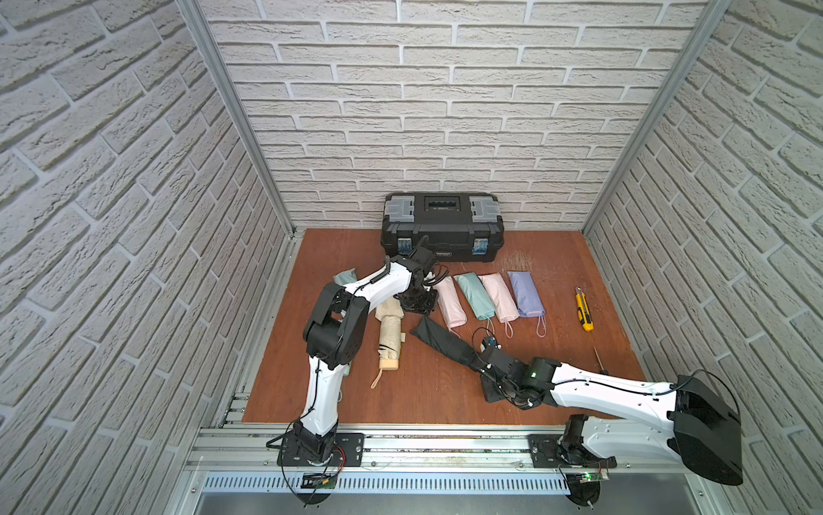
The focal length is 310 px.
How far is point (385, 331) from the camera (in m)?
0.92
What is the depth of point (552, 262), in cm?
113.4
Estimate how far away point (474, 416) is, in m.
0.81
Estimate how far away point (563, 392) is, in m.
0.55
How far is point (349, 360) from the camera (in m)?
0.56
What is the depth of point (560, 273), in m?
1.11
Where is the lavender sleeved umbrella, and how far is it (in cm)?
(528, 299), 99.9 cm
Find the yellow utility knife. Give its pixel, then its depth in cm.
(584, 313), 98.4 cm
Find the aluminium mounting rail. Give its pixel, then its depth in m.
(390, 450), 0.767 m
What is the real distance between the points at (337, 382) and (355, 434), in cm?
26.2
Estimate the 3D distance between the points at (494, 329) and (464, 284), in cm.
17.6
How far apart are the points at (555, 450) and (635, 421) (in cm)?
32.8
